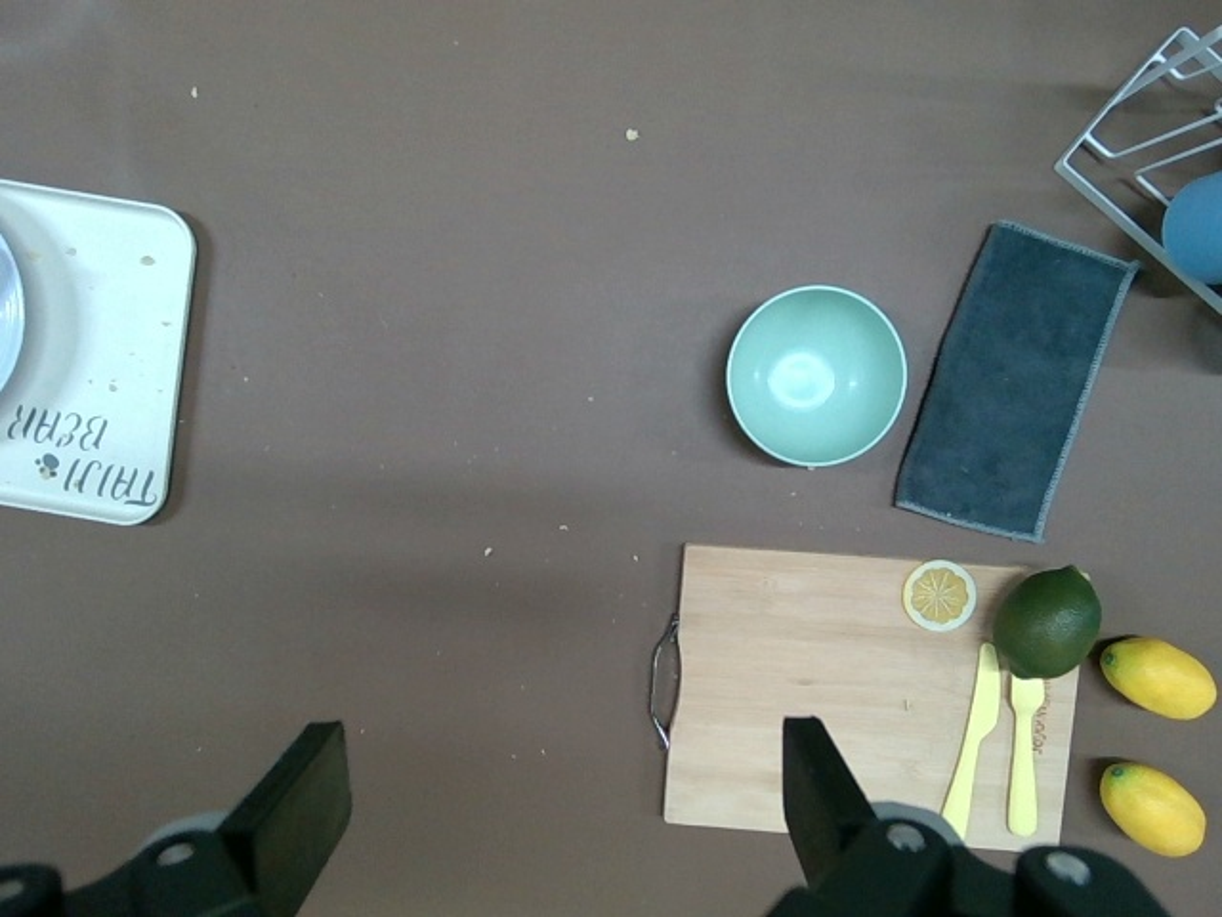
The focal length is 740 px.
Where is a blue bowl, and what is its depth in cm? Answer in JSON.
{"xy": [816, 371], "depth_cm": 58.1}
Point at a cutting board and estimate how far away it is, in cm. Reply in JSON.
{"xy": [787, 635], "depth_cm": 59.8}
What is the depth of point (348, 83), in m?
0.590
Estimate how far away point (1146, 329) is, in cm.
58.3
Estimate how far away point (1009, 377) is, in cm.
58.4
